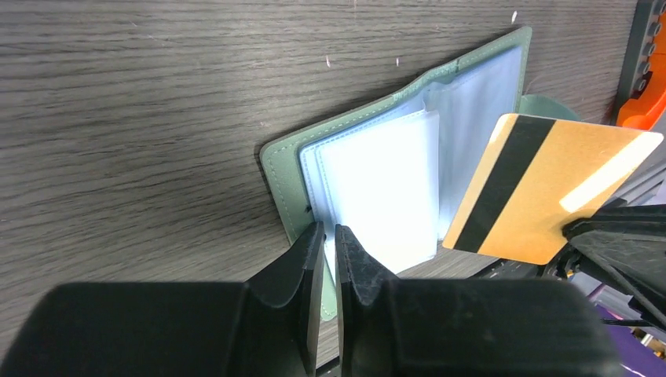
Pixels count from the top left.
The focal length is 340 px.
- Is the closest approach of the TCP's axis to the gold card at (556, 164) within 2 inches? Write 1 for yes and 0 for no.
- 0
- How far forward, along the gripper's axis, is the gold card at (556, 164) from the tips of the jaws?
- Around 0.009 metres forward.
